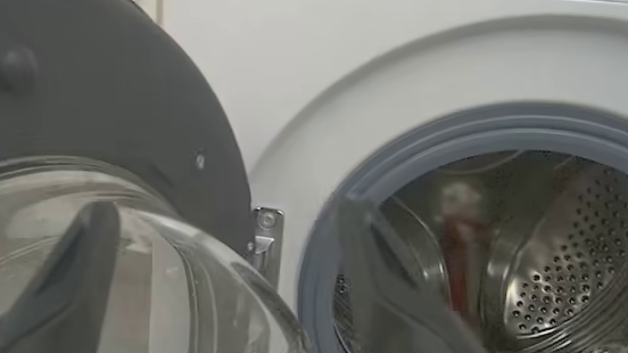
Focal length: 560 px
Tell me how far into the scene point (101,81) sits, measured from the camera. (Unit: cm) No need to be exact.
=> It's about 22 cm away.
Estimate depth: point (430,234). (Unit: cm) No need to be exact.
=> Approximately 84 cm.
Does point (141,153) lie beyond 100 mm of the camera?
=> Yes.
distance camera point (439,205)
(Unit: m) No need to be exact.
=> I'd say 0.83 m.
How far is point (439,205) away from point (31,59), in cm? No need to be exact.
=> Approximately 71 cm.
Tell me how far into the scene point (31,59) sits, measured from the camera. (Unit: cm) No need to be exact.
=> Point (31,59) sits about 18 cm away.
